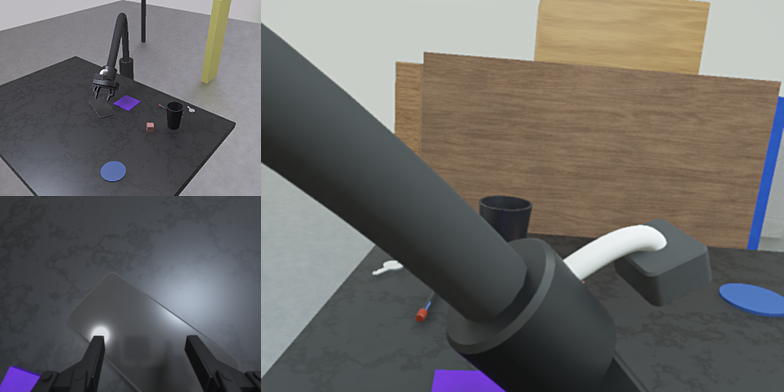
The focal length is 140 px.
Which one is closer up, the point at (186, 280) or the phone near (146, 345)?
A) the point at (186, 280) B) the phone near (146, 345)
B)
depth of the point at (7, 234)
A) 44.7 centimetres B) 29.5 centimetres C) 19.5 centimetres
C)
If I'm looking through this camera, how far away is the point at (196, 331)?
A) 9.1 centimetres B) 13.2 centimetres C) 19.3 centimetres
B)
Depth ordering question: the point at (175, 266) in front of the point at (95, 199) relative to the camera?
A) No B) Yes
B)
How far into the scene is the point at (78, 212), counting from the camera?
A) 20.4 centimetres B) 10.2 centimetres
A)
Would the point at (200, 204) be more than 30 centimetres from the camera in this shot?
A) Yes B) No
B)
